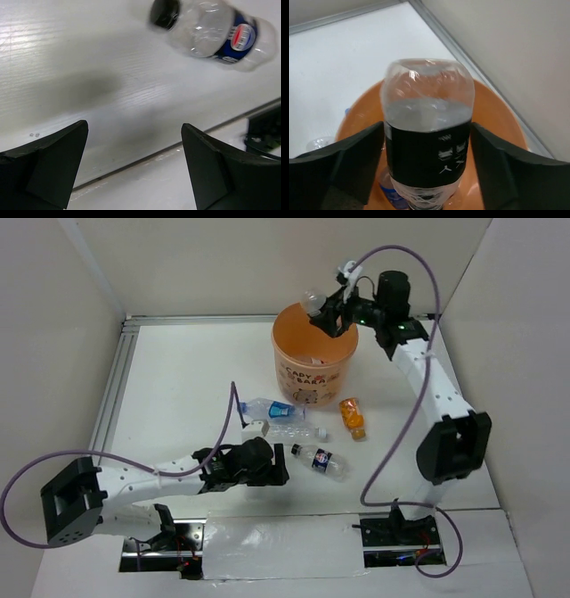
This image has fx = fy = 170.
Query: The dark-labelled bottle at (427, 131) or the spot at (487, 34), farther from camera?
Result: the spot at (487, 34)
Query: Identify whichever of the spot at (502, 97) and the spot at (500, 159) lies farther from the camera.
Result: the spot at (502, 97)
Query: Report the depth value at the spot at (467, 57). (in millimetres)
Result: about 601 millimetres
